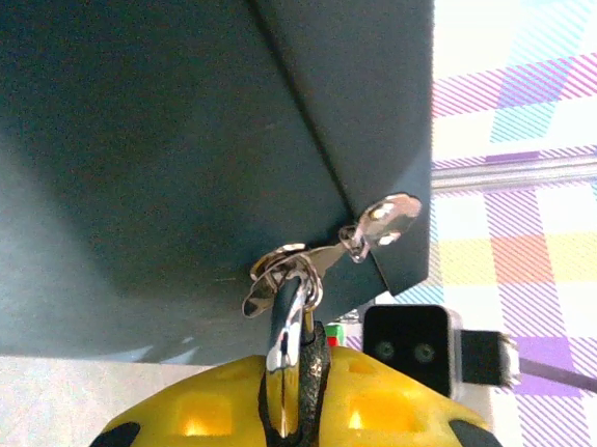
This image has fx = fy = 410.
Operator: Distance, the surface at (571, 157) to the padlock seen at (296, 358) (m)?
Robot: 0.837 m
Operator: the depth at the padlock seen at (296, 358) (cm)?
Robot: 6.8 cm
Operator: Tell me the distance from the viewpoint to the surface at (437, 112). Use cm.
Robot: 65.0 cm
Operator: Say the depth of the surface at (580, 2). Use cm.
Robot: 47.7 cm
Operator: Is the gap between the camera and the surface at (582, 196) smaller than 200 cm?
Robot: Yes
